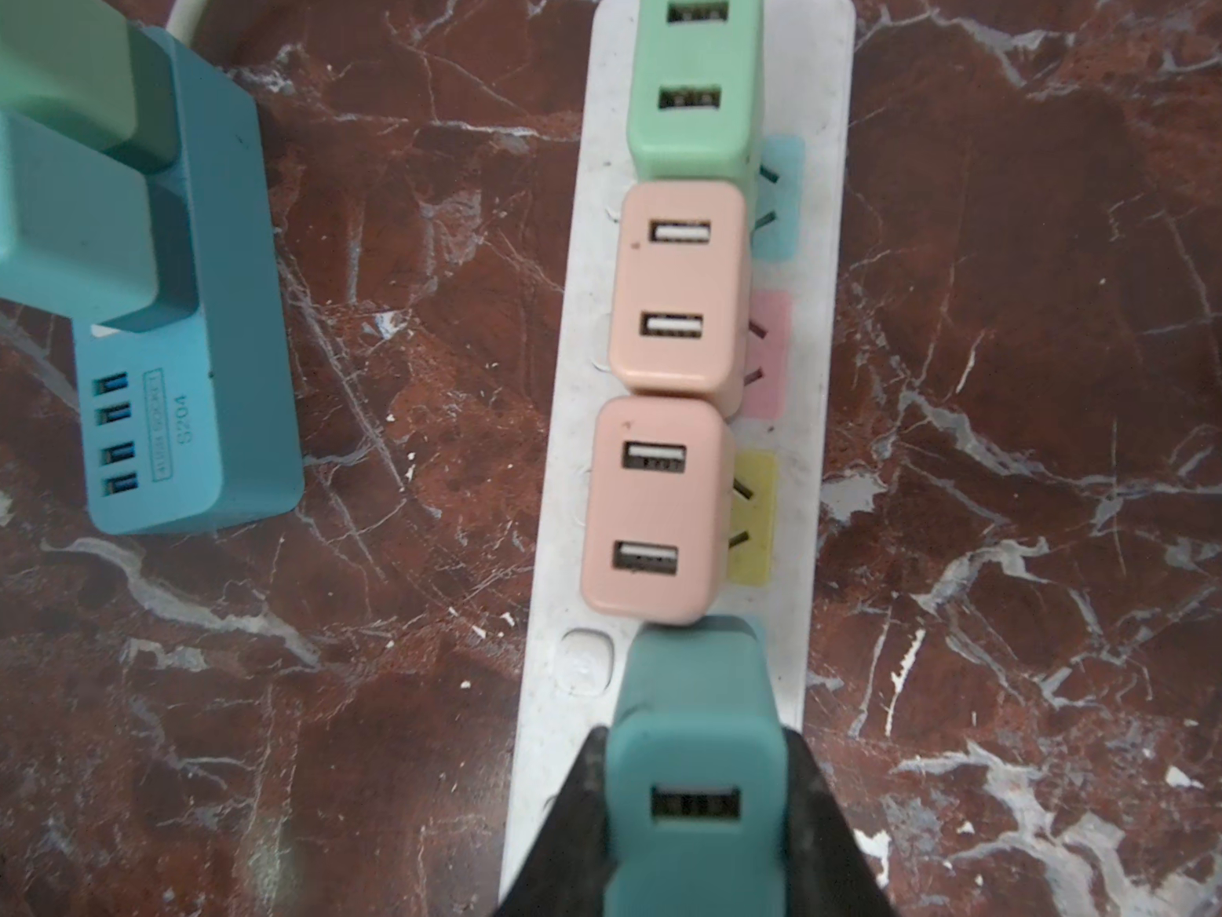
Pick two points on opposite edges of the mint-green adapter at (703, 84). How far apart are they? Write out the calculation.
Real span ≈ 2.7 cm
Edge pixels: (632, 80), (762, 89)
Span in the image = √((762 - 632)² + (89 - 80)²) = 130 px
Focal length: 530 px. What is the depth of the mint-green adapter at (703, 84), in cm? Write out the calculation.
Distance from the camera = focal length · real span / span in the image = 530 · 2.7 / 130 = 11.0 cm
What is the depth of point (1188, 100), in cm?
16.8
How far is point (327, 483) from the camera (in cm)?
19.5
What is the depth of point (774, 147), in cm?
15.2
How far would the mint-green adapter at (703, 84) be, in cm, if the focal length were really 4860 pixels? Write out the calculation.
Distance from the camera = focal length · real span / span in the image = 4860 · 2.7 / 130 = 100.9 cm
